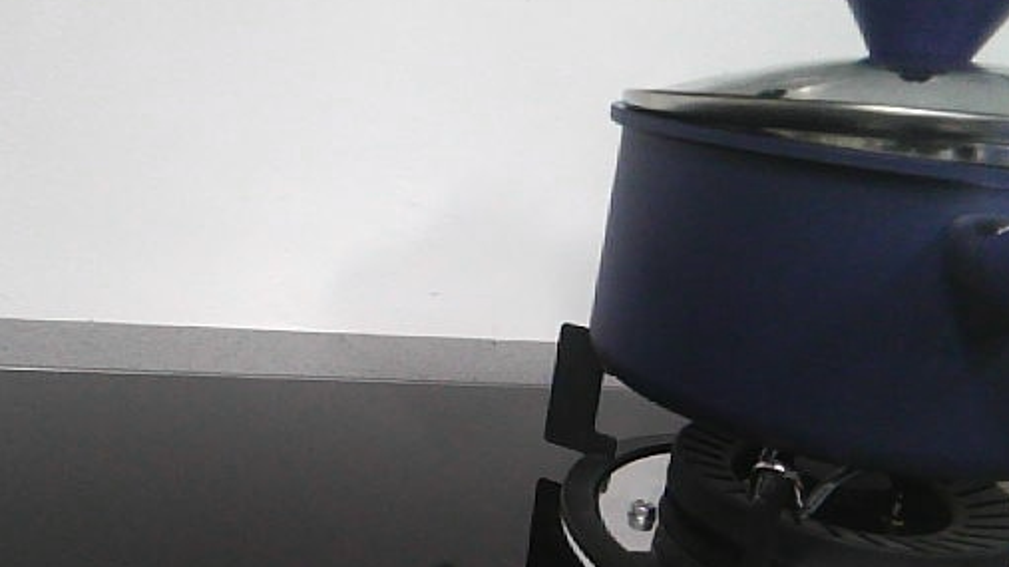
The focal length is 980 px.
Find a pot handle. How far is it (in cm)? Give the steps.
Location: (990, 247)
Endpoints: (989, 215), (989, 329)
Size in the image = 329 - 215 = 114 px
True size ~ 2.7 cm
Depth = focal length * true size / size in the image = 980 * 2.7 / 114 = 23.2 cm
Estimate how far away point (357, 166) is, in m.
0.54
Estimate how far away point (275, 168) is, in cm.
53.8
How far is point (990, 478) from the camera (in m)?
0.26
